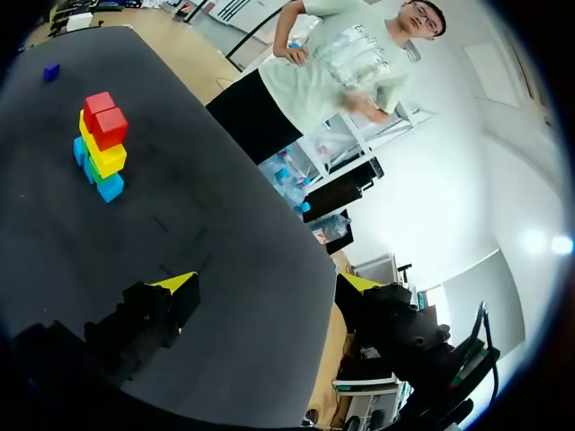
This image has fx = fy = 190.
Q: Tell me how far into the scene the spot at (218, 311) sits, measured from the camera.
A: approx. 250 millimeters
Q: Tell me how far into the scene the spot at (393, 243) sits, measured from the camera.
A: approx. 2043 millimeters
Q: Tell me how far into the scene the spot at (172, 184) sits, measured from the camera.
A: approx. 280 millimeters
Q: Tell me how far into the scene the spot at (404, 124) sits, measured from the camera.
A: approx. 1337 millimeters
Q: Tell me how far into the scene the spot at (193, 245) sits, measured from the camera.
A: approx. 269 millimeters
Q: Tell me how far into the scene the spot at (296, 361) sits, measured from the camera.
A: approx. 300 millimeters
